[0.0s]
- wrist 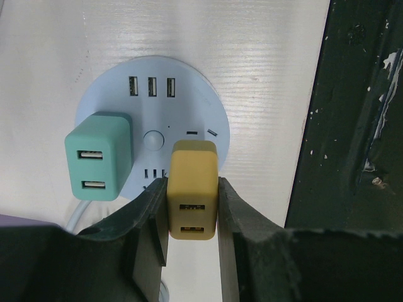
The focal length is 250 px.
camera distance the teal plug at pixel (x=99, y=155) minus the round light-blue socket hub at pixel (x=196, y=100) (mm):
-36
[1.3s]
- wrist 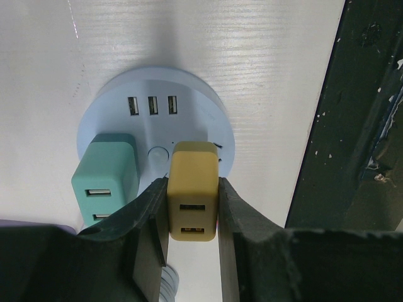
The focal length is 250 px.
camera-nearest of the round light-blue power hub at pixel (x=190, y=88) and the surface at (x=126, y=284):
surface at (x=126, y=284)
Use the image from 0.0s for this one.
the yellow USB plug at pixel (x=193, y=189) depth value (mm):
118
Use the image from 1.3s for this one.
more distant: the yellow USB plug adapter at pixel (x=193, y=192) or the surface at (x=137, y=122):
surface at (x=137, y=122)
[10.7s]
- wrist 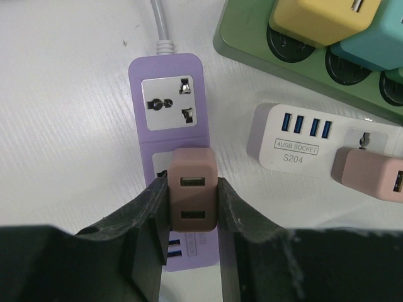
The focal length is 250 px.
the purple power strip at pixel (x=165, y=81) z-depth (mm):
160
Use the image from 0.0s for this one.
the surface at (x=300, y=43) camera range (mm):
178
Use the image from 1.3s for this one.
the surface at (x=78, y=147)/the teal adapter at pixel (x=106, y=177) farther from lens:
surface at (x=78, y=147)
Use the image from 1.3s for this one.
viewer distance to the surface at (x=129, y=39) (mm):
154
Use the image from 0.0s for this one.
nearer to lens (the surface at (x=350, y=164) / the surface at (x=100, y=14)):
surface at (x=100, y=14)
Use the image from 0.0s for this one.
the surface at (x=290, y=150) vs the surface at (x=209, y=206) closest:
surface at (x=209, y=206)
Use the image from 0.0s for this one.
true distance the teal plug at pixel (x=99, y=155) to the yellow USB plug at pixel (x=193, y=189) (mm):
52
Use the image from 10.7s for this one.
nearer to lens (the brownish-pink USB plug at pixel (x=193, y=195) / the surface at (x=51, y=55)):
brownish-pink USB plug at pixel (x=193, y=195)
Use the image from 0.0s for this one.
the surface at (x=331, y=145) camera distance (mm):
214
